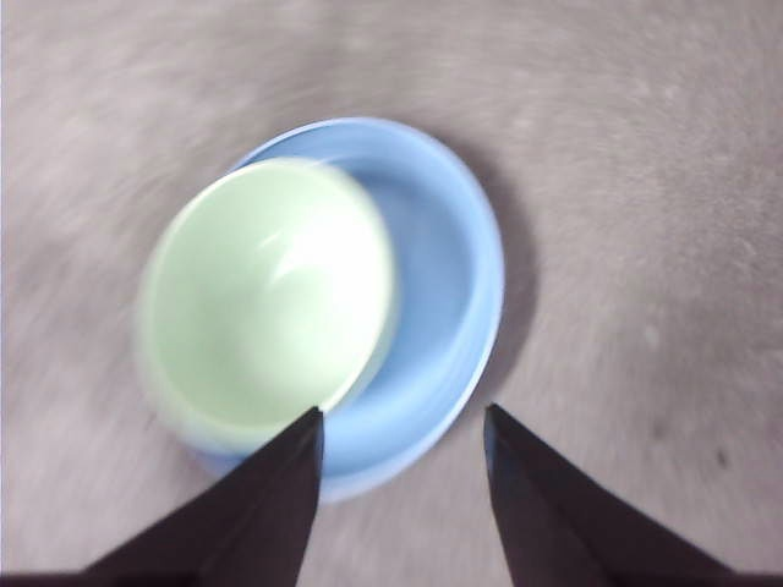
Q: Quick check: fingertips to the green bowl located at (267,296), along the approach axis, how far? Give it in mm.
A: 188
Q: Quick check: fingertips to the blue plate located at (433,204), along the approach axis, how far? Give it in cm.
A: 18.6
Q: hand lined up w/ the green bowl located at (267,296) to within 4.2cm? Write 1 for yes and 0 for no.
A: 0
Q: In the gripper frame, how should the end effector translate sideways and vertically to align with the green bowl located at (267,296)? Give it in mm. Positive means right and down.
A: [-77, +44]
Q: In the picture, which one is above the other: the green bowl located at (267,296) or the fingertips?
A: the green bowl located at (267,296)
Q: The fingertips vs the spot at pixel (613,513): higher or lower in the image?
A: higher
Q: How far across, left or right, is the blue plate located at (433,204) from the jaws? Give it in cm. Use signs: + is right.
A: +1.7
